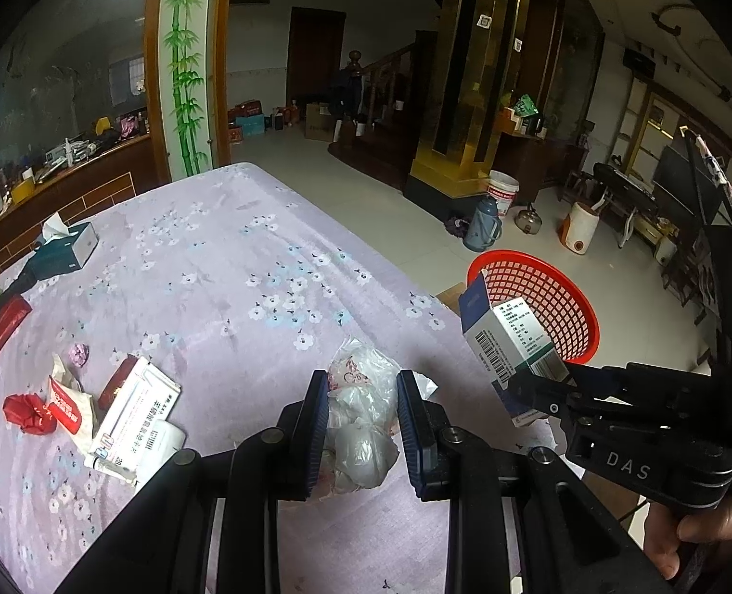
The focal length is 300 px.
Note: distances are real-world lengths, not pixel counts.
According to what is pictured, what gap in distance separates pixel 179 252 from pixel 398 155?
8.093 ft

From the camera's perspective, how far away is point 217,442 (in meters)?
0.206

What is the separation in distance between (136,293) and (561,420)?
46.1 cm

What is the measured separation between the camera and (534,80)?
181.1 cm

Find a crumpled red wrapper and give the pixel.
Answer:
(26, 413)

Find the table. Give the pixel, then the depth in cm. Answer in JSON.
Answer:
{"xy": [231, 233], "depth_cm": 42.6}

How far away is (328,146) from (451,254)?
7.403ft

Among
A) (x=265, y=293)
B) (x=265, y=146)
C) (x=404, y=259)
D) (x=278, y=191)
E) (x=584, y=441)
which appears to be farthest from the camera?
(x=265, y=146)

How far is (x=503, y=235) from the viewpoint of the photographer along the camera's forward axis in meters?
2.074

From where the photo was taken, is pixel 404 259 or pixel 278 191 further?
pixel 404 259

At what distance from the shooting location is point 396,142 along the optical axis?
259.2 cm

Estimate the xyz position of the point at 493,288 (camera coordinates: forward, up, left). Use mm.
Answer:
(435, 15, -200)

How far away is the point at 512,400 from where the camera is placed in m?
0.158

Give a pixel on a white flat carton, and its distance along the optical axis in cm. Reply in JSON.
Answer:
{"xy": [134, 413], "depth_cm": 18.3}

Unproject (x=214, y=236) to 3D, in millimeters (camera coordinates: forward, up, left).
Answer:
(417, 96, 238)

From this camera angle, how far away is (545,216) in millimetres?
2535

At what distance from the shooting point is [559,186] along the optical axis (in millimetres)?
3319

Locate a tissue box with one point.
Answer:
(67, 250)

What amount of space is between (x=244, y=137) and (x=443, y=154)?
3006 mm

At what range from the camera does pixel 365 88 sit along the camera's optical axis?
2663 mm

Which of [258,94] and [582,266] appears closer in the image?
[582,266]
